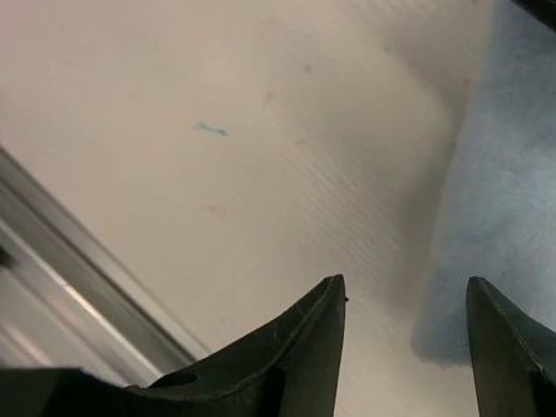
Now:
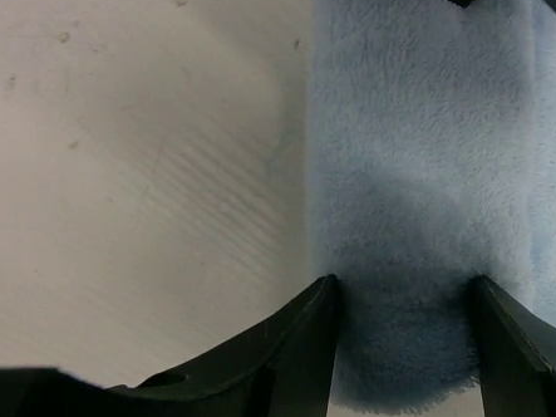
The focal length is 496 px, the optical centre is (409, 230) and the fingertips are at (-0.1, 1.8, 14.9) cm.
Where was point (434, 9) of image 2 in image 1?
out of view
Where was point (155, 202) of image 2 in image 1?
[344, 187]
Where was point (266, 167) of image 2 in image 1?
[428, 172]
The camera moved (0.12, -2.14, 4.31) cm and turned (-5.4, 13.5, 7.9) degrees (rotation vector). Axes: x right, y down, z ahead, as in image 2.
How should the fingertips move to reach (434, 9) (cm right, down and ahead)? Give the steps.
Match in image 1: out of view, so can't triangulate
Depth by eye: about 14.1 cm
Right of the camera = (x - centre x) * depth / focal length = (434 - 409) * 14.1 / 496 = 0.7 cm
Down from the camera = (y - centre y) * depth / focal length = (9 - 230) * 14.1 / 496 = -6.3 cm
From the fingertips = (right, down, depth) - fingertips = (0.7, -6.3, 14.1) - (-0.1, 1.8, 14.9) = (0.8, -8.1, -0.8) cm
Between the fingers? no
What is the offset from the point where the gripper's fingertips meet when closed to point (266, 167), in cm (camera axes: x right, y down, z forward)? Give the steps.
Match in image 1: (428, 172)
Lens distortion: small
With the camera's turn undone = (428, 172) rotated by (5.4, -13.5, -7.9) degrees = (298, 128)
Disparity in y = 128 - 167 = -39 px
Pixels from centre = 128 - 230 = -102 px
Depth = (focal length * move down - pixels from centre * move ahead) / disparity = (496 * (-2.14) - (-102) * 4.31) / (-39) = (-1061.44 - (-439.62)) / (-39) = -621.82 / (-39) = 15.9 cm
Right of the camera = (x - centre x) * depth / focal length = (266 - 409) * 15.9 / 496 = -4.6 cm
Down from the camera = (y - centre y) * depth / focal length = (167 - 230) * 15.9 / 496 = -2.0 cm
From the fingertips = (right, down, depth) - fingertips = (-4.6, -2.0, 15.9) - (-0.1, 1.8, 14.9) = (-4.5, -3.8, 1.0) cm
Between the fingers? no
